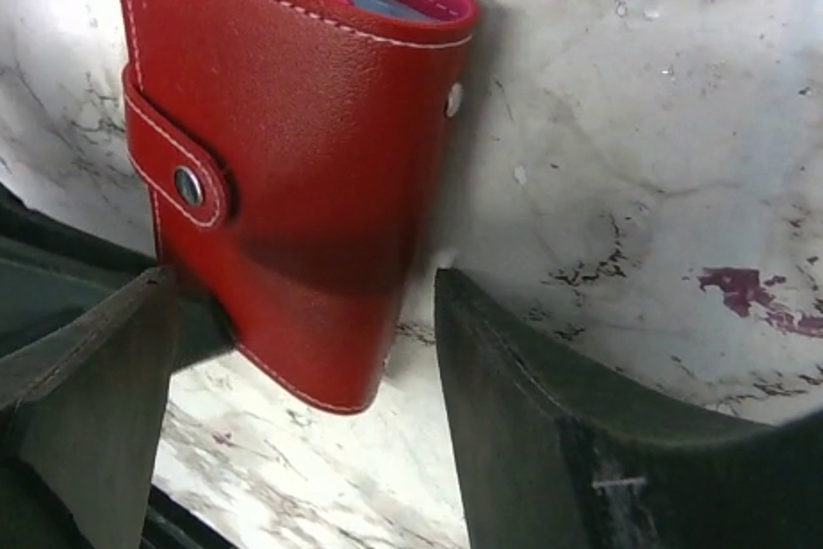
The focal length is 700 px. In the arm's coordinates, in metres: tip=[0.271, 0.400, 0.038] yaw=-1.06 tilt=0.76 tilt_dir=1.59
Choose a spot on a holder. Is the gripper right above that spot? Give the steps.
Holder: pixel (293, 102)
Going straight down, the gripper lands at: (307, 283)
Error right in the picture ≈ 0.001 m
Error up in the picture ≈ 0.043 m
Picture right, in the arm's axes = (cos(yaw), sin(yaw)) = (cos(-1.06), sin(-1.06)) = (0.489, -0.872)
Picture up, in the arm's axes = (-sin(yaw), cos(yaw)) = (0.872, 0.489)
Move = error right × picture right + error up × picture up = 0.001 × (0.489, -0.872) + 0.043 × (0.872, 0.489) = (0.038, 0.020) m
Goal = tip + move = (0.271, 0.400) + (0.038, 0.020) = (0.309, 0.420) m
Distance to move = √(0.038² + 0.020²) = 0.043 m
Lined up (within 0.02 m)? 0.043 ≥ 0.02, so no
